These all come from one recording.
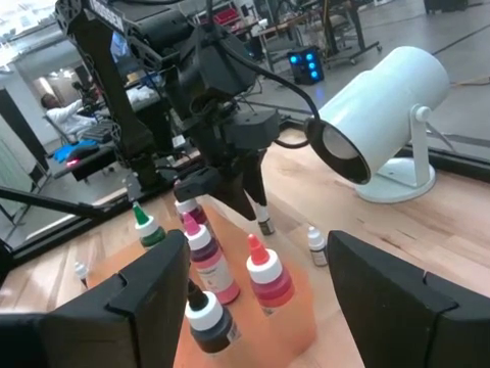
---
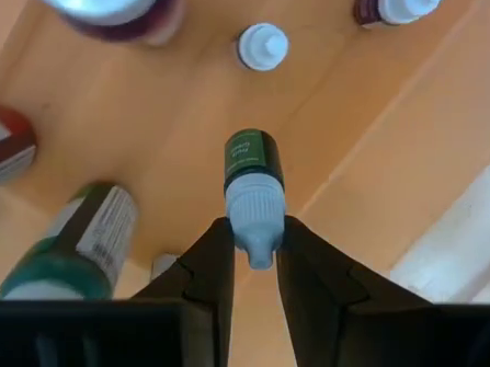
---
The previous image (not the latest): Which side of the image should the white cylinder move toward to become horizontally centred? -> Left.
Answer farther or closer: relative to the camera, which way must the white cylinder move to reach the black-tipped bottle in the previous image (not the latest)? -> Closer.
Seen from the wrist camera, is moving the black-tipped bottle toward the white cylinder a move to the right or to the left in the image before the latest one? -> Right.
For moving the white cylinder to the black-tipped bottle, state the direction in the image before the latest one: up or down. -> Down.
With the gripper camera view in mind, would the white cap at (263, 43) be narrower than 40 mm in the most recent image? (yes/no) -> Yes.
